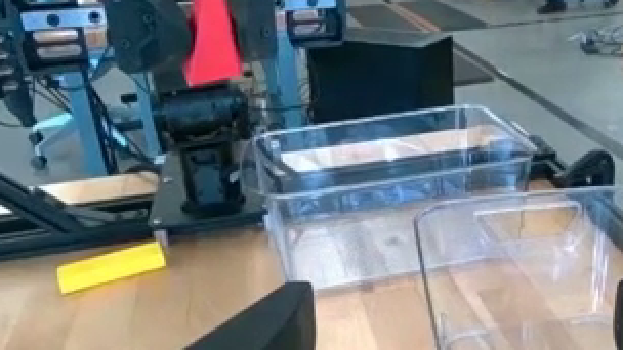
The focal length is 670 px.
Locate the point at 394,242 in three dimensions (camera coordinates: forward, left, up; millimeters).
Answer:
(576, -75, -59)

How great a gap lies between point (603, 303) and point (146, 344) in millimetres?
355

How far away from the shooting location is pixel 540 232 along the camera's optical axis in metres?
0.55

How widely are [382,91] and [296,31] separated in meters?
2.16

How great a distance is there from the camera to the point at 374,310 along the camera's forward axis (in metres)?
0.53

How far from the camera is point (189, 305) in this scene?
56.9 cm

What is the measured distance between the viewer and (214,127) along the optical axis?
66.3 cm

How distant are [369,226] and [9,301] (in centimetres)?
31.8

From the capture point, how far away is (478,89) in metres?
3.54

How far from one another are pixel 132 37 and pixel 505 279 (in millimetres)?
345

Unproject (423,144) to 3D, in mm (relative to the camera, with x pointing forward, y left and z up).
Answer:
(677, -117, 32)

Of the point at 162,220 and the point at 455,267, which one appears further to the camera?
the point at 162,220

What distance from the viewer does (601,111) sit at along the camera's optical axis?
308.4 cm

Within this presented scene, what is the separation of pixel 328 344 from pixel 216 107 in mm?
268

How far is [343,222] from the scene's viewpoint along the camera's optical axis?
22.69 inches

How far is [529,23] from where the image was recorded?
4.78 meters

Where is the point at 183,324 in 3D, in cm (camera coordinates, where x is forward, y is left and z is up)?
(54.5, 9.9, -12.0)

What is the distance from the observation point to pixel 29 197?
672 mm

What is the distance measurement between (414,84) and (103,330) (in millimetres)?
2077
